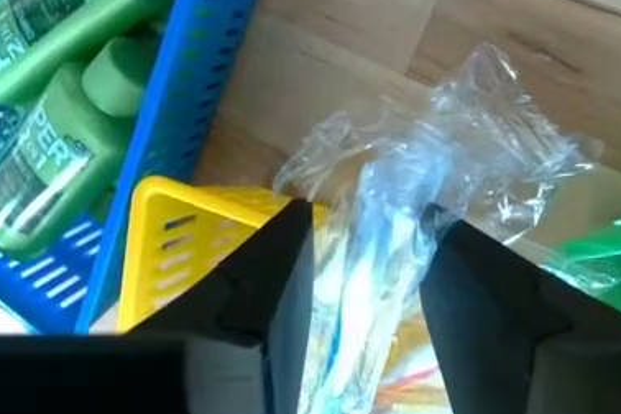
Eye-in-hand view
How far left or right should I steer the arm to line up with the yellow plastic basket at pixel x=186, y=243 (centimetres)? Left by 5 centimetres
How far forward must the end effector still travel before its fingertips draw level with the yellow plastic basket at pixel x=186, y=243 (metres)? Roughly 0.05 metres
